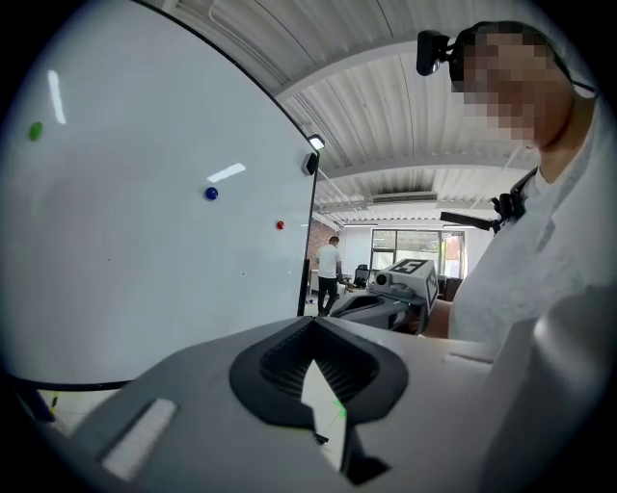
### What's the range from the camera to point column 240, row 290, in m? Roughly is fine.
0.40 metres

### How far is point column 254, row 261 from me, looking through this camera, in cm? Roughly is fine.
44 centimetres

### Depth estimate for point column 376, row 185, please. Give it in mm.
2785 millimetres

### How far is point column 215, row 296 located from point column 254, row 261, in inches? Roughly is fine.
6 inches

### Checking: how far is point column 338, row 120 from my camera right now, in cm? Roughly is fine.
148 centimetres

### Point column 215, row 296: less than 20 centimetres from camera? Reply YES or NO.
NO

